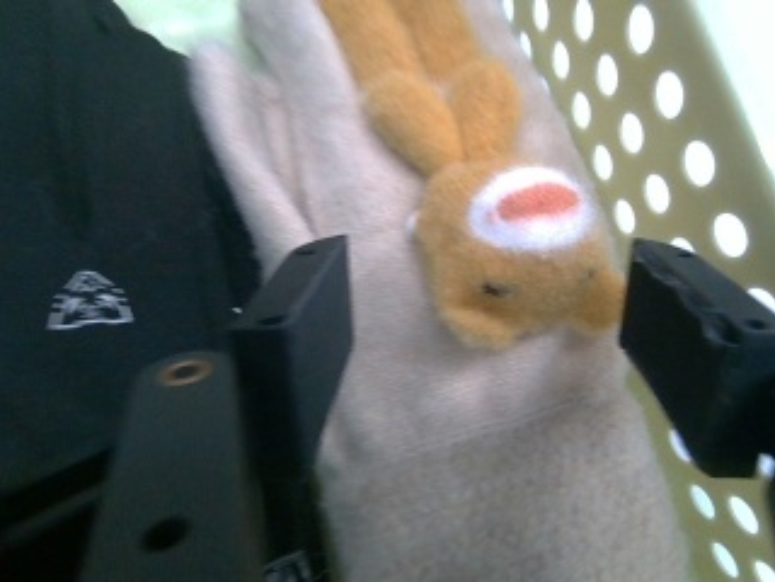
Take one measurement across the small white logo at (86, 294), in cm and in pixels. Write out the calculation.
Real span ≈ 1.2 cm
Opposite edges: (84, 270), (90, 323)
Span in pixels = √((90 − 84)² + (323 − 270)²) = 53 px
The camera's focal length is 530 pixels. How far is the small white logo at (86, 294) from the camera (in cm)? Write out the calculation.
Distance from the camera = focal length × real span ÷ span in pixels = 530 × 1.2 ÷ 53 = 12.0 cm
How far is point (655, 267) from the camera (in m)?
0.090
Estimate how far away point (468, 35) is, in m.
0.142
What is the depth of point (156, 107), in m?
0.132
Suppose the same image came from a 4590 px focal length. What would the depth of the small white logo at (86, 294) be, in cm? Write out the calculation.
Distance from the camera = focal length × real span ÷ span in pixels = 4590 × 1.2 ÷ 53 = 103.9 cm
